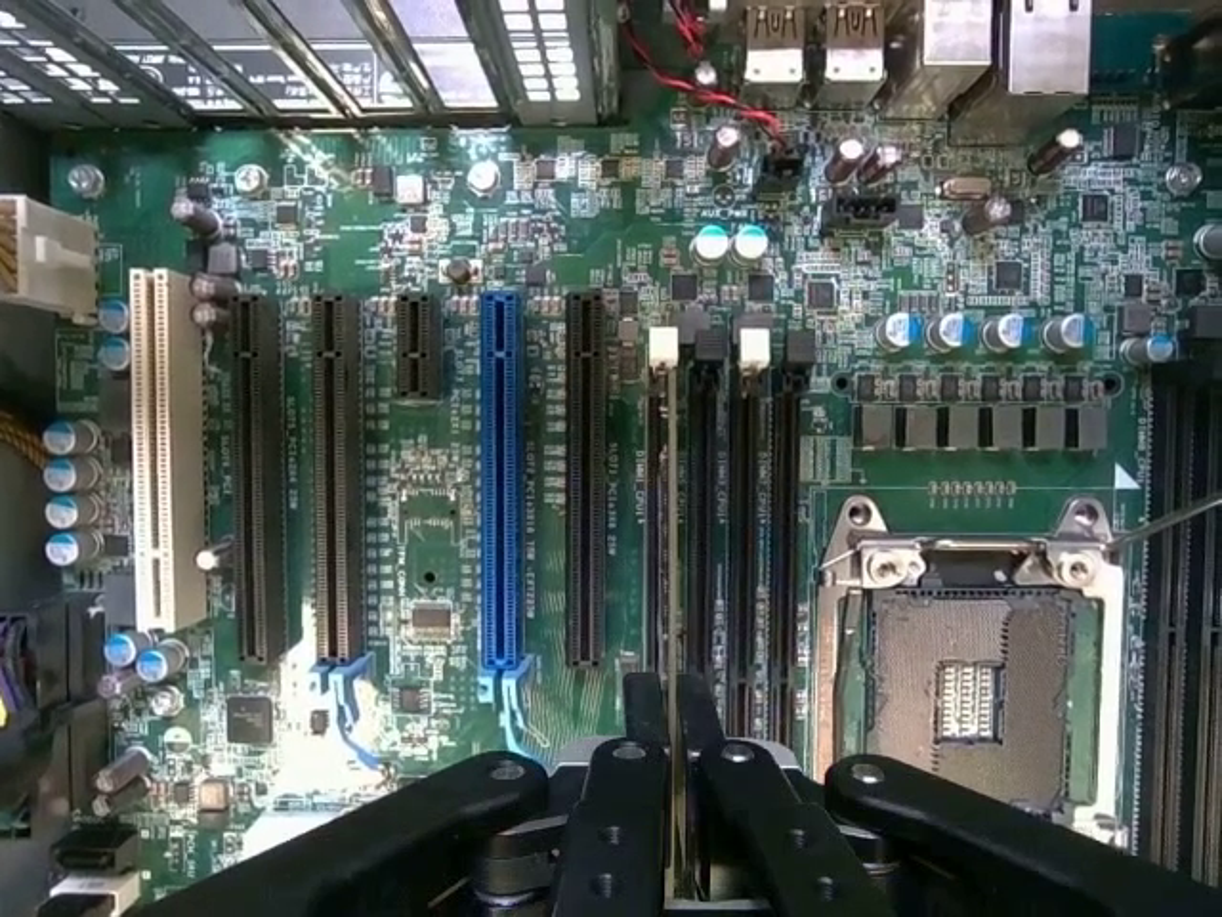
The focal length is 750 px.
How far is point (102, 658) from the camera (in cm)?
18.8
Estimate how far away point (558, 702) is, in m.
0.191
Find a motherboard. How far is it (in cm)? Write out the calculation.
Location: (485, 425)
Opposite edges: (71, 518), (1151, 463)
Apparent span = √((1151 − 71)² + (518 − 463)²) = 1081 px
Real span ≈ 26.8 cm
Depth = focal length × real span / apparent span = 750 × 26.8 / 1081 = 18.6 cm
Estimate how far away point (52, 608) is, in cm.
17.5
